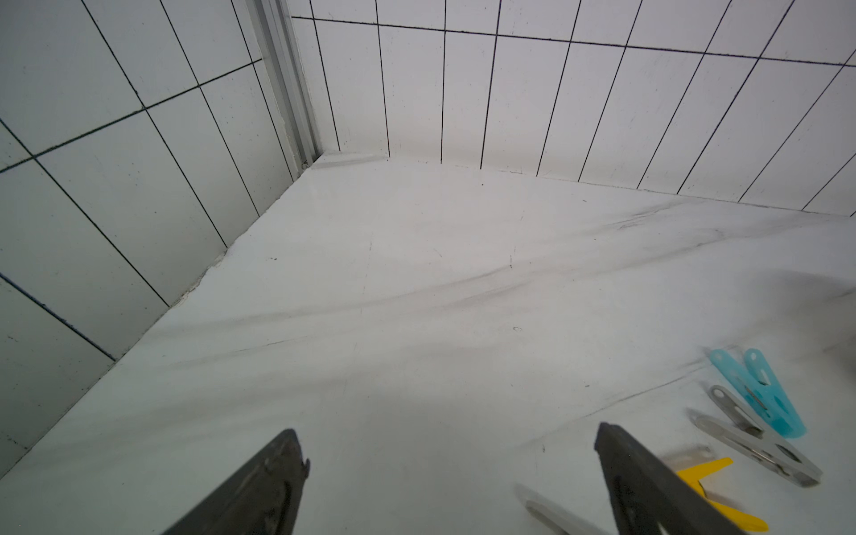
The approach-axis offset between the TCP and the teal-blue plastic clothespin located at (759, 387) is 80mm.
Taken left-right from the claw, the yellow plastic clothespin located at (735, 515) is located 148mm right.
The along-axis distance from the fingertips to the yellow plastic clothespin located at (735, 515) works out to 19mm.
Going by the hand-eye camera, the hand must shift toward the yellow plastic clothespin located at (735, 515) down.
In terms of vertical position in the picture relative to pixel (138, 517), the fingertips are further up.
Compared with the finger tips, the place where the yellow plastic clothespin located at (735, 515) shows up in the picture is lower.
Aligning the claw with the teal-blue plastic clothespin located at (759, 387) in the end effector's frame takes 209mm right and 66mm down.
